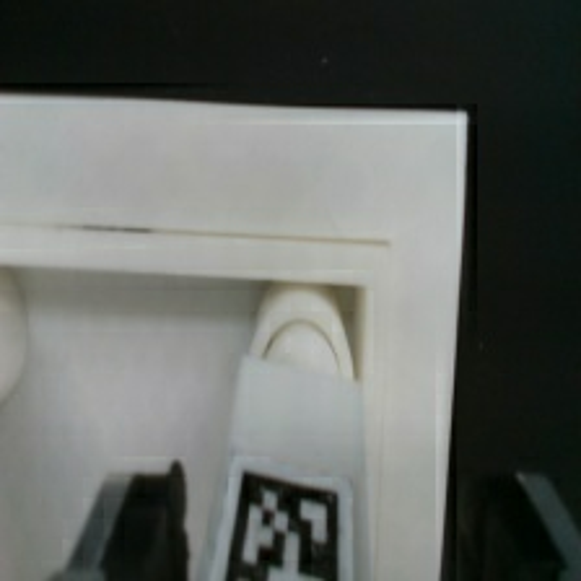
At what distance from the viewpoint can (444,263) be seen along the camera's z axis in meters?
0.120

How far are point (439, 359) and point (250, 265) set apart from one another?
0.192ft

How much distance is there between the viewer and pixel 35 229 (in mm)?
118

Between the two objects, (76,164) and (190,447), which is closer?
(76,164)

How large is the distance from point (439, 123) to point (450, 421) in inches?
2.00

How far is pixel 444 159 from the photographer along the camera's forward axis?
0.116 metres

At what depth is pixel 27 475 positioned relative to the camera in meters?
0.158

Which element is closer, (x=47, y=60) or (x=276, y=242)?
(x=276, y=242)

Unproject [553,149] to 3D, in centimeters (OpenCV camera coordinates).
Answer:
(9.1, -2.7, 14.4)

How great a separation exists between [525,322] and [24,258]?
167 mm

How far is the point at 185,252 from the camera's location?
11.9 centimetres

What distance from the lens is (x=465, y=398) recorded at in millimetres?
155

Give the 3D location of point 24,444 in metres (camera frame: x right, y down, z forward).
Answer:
(-0.103, 0.034, 0.156)

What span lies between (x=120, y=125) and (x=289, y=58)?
0.056m

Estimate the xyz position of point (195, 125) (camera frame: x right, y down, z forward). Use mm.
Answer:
(-28, -25, 114)

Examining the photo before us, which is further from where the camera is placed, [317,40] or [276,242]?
[317,40]

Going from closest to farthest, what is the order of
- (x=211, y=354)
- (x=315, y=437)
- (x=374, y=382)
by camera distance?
(x=315, y=437), (x=374, y=382), (x=211, y=354)

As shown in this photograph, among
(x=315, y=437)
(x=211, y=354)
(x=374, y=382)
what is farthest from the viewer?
(x=211, y=354)

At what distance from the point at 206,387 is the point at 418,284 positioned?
8.0 cm

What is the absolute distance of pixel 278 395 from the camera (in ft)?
0.339

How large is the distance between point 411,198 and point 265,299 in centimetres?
4.8

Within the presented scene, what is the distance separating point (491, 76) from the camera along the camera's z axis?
14.1 centimetres

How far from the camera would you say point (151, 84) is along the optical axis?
0.463 ft
